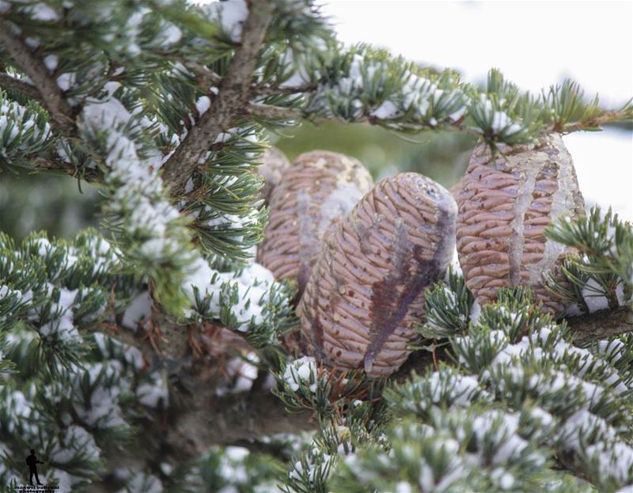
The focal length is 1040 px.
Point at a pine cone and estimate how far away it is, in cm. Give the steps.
Position in the image: (378, 274)
Endpoints: (332, 364), (429, 179)
Apparent size = √((429 - 332)² + (364 - 179)²) = 209 px
True size ≈ 9.0 cm
Depth = focal length × true size / apparent size = 1040 × 9.0 / 209 = 44.8 cm
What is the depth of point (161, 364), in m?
0.512
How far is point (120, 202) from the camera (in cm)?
34.4
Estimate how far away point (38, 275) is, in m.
0.464
